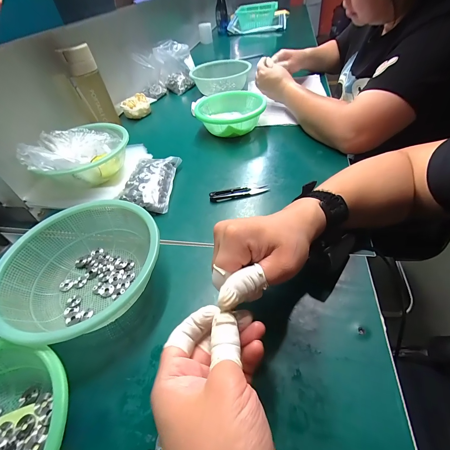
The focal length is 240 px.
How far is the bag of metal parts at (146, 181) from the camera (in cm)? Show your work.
Edge pixels: (172, 156), (156, 213)
Actual size ≈ 10.9 cm
Size in the image = √((172 - 156)² + (213 - 156)²) = 59 px
Distance = focal length · actual size / size in the image = 240 · 10.9 / 59 = 44.3 cm
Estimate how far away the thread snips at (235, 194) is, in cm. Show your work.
Edge pixels: (209, 198), (268, 187)
Actual size ≈ 10.4 cm
Size in the image = √((268 - 209)² + (198 - 187)²) = 60 px
Distance = focal length · actual size / size in the image = 240 · 10.4 / 60 = 41.6 cm
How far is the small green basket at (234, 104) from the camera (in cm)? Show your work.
Edge pixels: (194, 111), (266, 108)
Actual size ≈ 17.0 cm
Size in the image = √((266 - 194)² + (111 - 108)²) = 72 px
Distance = focal length · actual size / size in the image = 240 · 17.0 / 72 = 56.7 cm
